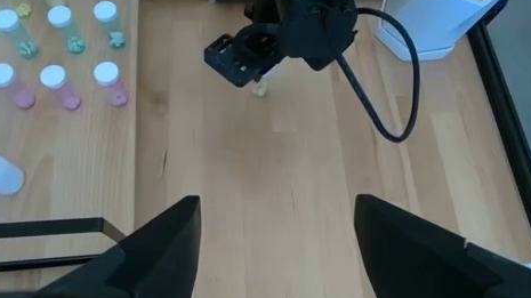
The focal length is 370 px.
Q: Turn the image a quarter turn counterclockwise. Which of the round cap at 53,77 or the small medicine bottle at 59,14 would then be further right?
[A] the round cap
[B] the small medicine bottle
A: A
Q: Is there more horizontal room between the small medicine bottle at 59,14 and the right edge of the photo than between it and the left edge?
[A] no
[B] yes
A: B
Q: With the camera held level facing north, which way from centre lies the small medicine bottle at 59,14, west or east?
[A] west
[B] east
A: A
